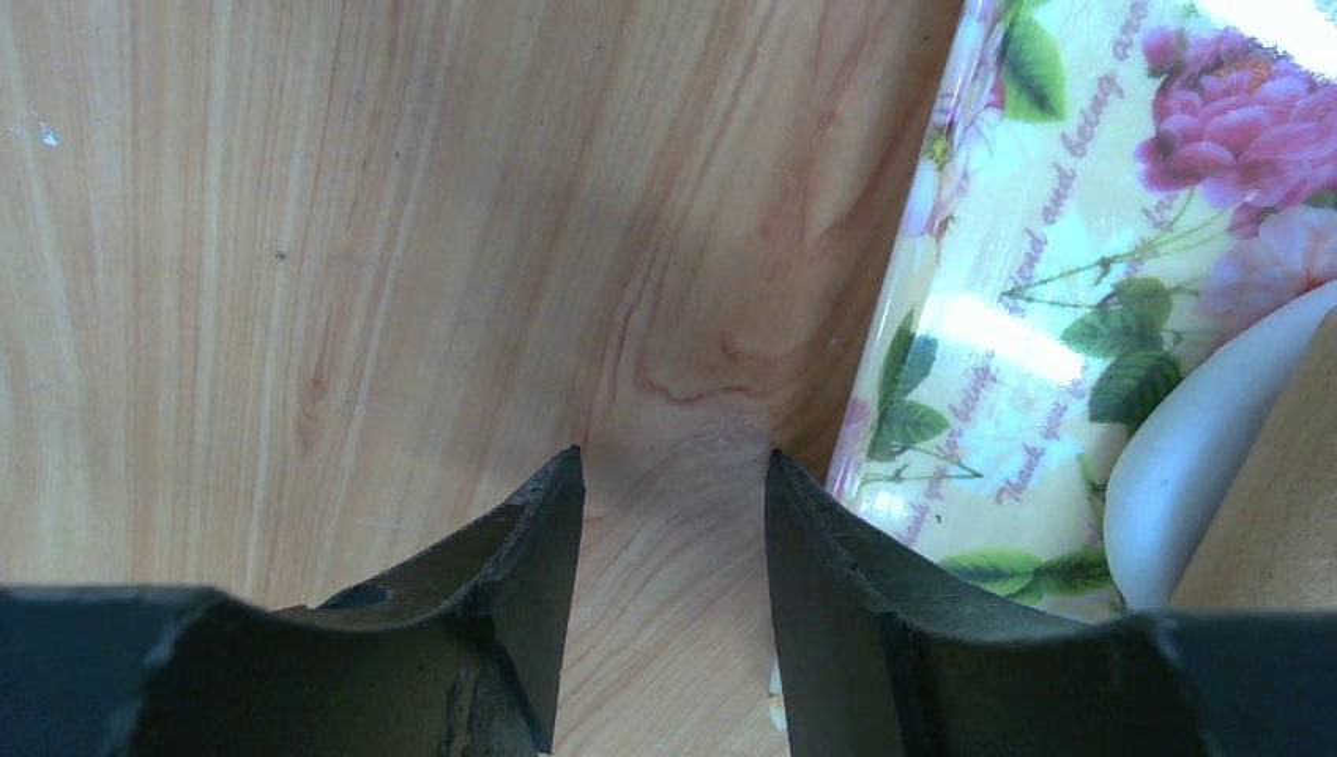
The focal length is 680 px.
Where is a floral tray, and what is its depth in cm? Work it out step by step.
Pixel: (1121, 216)
Edges: (903, 225), (1248, 324)
Apparent size = √((1248 − 903)² + (324 − 225)²) = 359 px
True size ≈ 6.5 cm
Depth = focal length × true size / apparent size = 680 × 6.5 / 359 = 12.3 cm
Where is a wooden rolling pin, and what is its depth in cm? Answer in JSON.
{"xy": [1265, 559], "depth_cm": 11.3}
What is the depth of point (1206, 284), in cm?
11.8
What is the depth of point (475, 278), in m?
0.137
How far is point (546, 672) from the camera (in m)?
0.108
